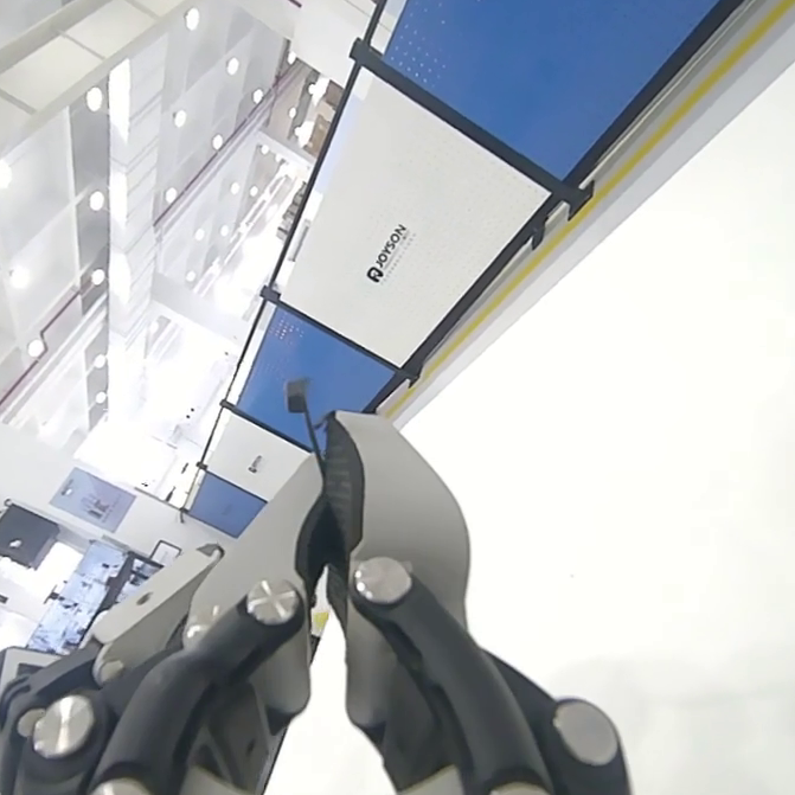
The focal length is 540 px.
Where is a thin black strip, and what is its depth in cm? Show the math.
Pixel: (364, 52)
Edges: (353, 47), (566, 197)
Apparent span = √((566 - 353)² + (197 - 47)²) = 261 px
Real span ≈ 104.1 cm
Distance = focal length × real span / apparent span = 540 × 104.1 / 261 = 215.4 cm
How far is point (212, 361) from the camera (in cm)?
778.9
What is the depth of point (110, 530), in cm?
496.7
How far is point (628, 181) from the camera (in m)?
1.92
